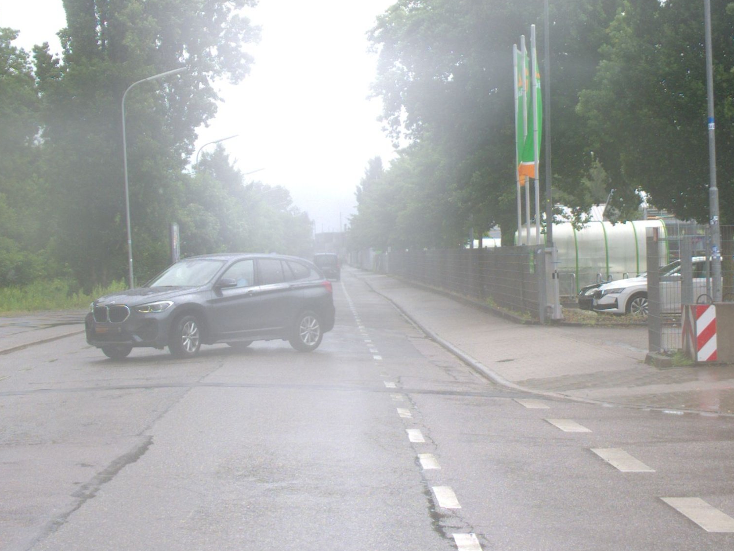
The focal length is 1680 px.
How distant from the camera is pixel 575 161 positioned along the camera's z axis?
47627 mm

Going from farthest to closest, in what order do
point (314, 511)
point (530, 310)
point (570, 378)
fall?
point (530, 310)
point (570, 378)
point (314, 511)

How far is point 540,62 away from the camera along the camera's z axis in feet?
143

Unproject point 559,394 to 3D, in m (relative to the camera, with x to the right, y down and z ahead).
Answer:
(2.07, 1.27, 18.00)

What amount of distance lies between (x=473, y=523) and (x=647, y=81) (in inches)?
1074

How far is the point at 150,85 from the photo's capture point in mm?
78901

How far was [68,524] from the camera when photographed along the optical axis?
28.6 feet

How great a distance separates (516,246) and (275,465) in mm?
32667

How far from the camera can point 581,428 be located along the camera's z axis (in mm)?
14395

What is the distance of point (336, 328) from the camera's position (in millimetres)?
27578

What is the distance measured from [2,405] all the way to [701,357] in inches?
360

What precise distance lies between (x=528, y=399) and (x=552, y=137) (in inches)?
944

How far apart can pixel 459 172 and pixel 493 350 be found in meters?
30.7

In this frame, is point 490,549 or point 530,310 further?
point 530,310

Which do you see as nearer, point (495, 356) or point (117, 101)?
point (495, 356)

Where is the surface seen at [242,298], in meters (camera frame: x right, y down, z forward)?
(-1.94, 0.35, 26.04)

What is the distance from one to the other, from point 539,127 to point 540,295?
216 inches

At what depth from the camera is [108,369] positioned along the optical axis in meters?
20.8

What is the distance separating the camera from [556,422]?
48.7 ft

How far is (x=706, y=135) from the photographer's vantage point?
115ft

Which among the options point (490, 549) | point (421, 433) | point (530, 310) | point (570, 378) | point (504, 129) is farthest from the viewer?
point (504, 129)

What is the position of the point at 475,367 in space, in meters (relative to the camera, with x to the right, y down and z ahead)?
(1.45, 1.22, 22.41)
